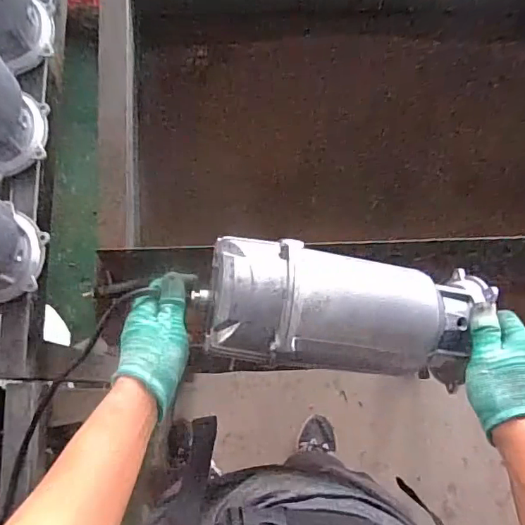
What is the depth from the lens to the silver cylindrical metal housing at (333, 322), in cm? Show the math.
Edge pixels: (211, 272), (495, 303)
Physical span across the view ≈ 31.0 cm
Span in the image = √((495 - 211)² + (303 - 272)²) = 286 px
Focal length ≈ 480 px
Depth = focal length · physical span / span in the image = 480 · 31.0 / 286 = 52.0 cm
